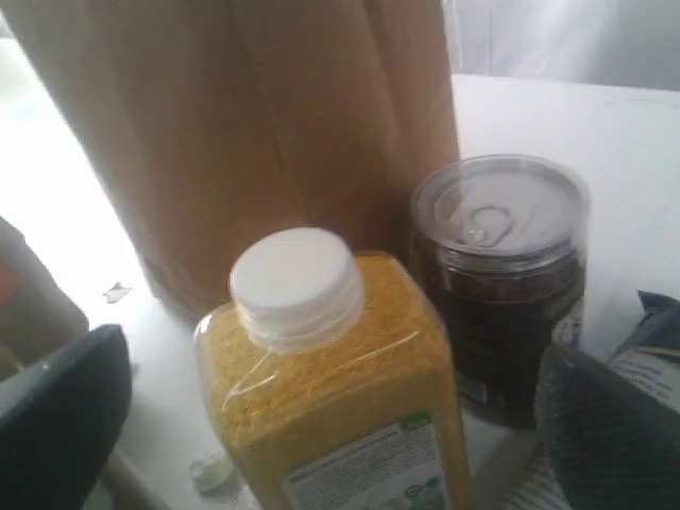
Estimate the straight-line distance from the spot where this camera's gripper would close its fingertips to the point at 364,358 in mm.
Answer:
48

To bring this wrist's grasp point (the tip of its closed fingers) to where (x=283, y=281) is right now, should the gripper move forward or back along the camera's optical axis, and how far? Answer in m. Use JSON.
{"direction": "forward", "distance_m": 0.040}

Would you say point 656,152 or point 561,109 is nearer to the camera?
point 656,152

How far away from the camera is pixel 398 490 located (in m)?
0.200

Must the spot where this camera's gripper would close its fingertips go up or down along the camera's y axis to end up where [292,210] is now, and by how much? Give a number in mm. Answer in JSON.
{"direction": "up", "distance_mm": 41}

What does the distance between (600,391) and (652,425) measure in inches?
0.43

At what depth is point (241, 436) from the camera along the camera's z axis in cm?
16.1

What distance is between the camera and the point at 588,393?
0.094m

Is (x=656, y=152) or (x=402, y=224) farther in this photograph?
(x=656, y=152)

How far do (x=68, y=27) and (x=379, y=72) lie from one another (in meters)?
0.137

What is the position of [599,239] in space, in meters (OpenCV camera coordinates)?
(0.185, 0.005, 0.375)

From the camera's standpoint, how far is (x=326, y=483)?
0.597 ft

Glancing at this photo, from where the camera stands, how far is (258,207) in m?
0.229

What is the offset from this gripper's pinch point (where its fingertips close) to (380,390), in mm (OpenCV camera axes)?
(14, 18, 47)

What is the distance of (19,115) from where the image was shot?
36.76 inches

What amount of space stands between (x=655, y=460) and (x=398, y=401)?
0.338ft

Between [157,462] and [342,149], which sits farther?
[157,462]

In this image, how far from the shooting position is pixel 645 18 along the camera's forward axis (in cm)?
56.1

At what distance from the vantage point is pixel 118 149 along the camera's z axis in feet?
0.858

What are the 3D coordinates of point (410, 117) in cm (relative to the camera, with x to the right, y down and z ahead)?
(3.5, -5.7, 25.7)

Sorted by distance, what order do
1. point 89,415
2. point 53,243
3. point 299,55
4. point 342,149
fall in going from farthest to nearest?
1. point 53,243
2. point 342,149
3. point 299,55
4. point 89,415

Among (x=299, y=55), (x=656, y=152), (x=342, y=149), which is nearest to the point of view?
(x=299, y=55)

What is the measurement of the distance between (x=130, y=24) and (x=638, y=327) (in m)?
0.283

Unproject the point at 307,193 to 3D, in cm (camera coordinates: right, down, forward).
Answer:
(-1.3, -1.6, 22.1)

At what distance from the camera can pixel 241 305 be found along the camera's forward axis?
0.158 metres

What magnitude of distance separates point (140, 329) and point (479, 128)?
37.7 centimetres

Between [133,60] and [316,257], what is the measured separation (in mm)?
114
